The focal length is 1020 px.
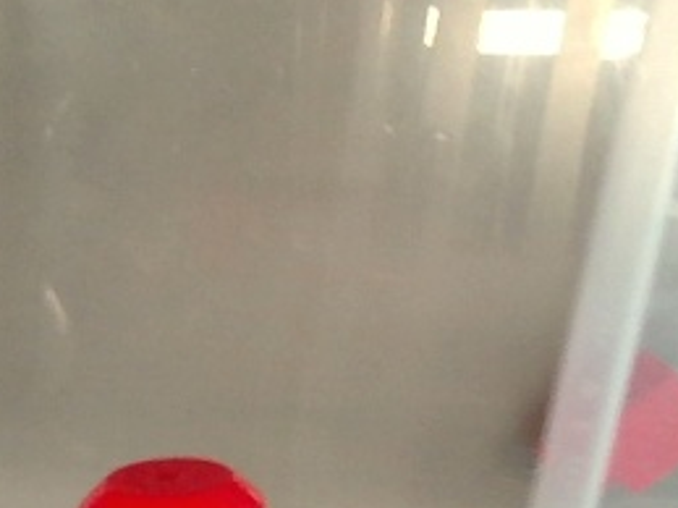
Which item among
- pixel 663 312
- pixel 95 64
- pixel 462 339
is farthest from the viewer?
pixel 462 339

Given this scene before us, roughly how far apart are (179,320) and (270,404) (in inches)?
1.89

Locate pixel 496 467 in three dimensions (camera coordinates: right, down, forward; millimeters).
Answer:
(62, 85, 401)

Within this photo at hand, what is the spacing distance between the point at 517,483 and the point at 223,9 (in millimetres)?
211

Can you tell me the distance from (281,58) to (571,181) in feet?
0.38

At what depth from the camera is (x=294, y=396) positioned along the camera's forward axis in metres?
0.39

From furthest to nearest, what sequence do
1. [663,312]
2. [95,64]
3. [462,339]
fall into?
[462,339] > [95,64] > [663,312]

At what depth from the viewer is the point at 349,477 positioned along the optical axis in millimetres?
396

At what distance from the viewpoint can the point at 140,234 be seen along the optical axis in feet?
1.22

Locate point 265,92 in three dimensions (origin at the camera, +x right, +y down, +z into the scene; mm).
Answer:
(-27, -56, 367)

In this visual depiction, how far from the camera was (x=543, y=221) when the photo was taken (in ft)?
1.27

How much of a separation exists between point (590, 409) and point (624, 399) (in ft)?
0.07

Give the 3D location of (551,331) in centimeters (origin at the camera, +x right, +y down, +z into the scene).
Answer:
(8.0, 3.0, 39.4)

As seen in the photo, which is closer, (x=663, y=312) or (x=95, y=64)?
(x=663, y=312)

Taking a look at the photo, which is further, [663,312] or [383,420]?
[383,420]

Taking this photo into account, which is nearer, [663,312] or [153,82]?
[663,312]

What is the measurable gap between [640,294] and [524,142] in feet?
0.55

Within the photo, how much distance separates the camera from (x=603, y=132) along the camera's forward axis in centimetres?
38.2

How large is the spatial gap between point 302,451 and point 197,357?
5.6 cm

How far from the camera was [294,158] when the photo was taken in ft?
1.22

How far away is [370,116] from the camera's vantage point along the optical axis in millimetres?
373

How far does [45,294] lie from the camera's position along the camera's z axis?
0.37m

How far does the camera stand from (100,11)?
356 millimetres
